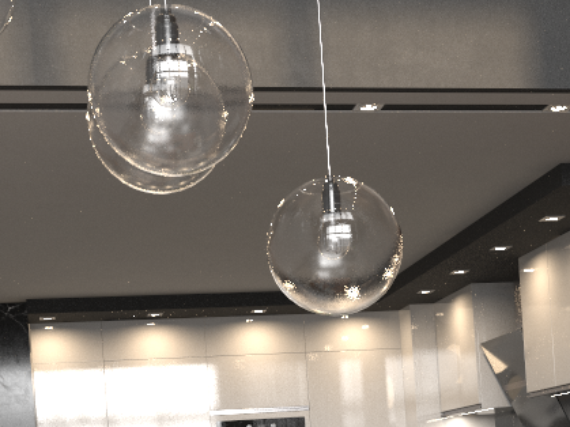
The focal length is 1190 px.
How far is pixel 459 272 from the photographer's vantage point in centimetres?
748

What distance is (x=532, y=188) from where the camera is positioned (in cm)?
574

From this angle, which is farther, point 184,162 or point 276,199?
point 276,199

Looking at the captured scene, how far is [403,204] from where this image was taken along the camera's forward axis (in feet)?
19.8

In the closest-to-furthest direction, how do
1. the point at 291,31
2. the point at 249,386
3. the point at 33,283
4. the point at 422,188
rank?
the point at 291,31 < the point at 422,188 < the point at 33,283 < the point at 249,386

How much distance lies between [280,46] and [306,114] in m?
0.36

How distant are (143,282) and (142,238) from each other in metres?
1.34

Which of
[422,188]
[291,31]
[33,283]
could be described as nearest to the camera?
[291,31]

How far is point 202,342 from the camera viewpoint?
8.74m

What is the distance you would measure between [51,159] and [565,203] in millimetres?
2408

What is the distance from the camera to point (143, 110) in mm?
1719

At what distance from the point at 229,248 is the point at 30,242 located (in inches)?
43.6

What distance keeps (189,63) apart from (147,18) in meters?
0.09

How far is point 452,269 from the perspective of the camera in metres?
7.41

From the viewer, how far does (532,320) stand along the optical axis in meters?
6.89

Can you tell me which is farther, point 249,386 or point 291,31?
point 249,386

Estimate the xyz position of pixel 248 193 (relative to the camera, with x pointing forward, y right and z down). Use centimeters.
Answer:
(564, -17, -8)

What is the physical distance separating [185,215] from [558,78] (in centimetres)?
222

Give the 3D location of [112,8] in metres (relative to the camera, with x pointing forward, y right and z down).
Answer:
(4.17, -0.56, -0.65)

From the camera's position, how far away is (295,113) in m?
4.51

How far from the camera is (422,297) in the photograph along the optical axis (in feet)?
27.7

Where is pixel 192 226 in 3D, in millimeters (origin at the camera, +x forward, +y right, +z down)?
(6248, -471, 72)
